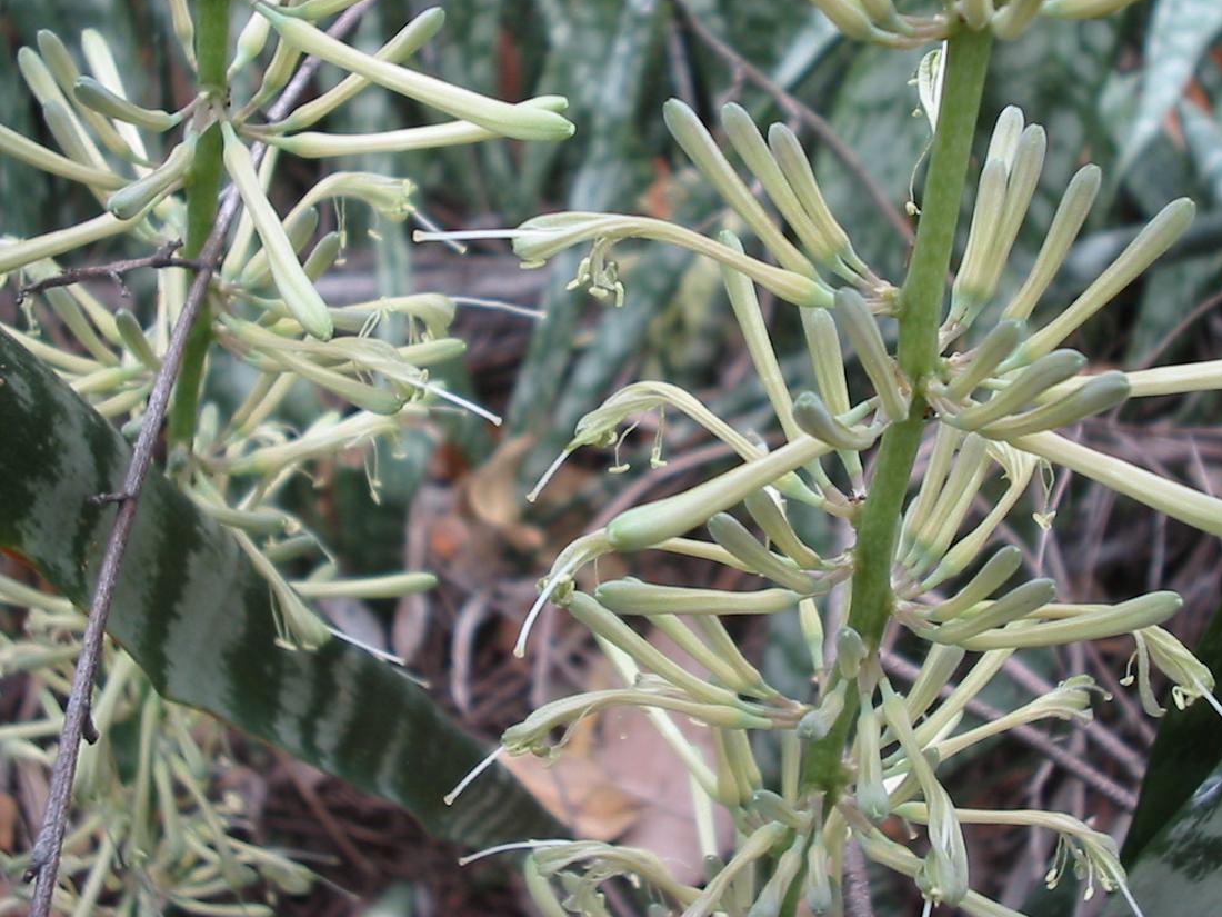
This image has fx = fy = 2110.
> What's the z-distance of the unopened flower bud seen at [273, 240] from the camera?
24.9 centimetres.
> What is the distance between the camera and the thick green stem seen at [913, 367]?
22.7 centimetres.
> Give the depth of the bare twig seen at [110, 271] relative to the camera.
26.0 centimetres.
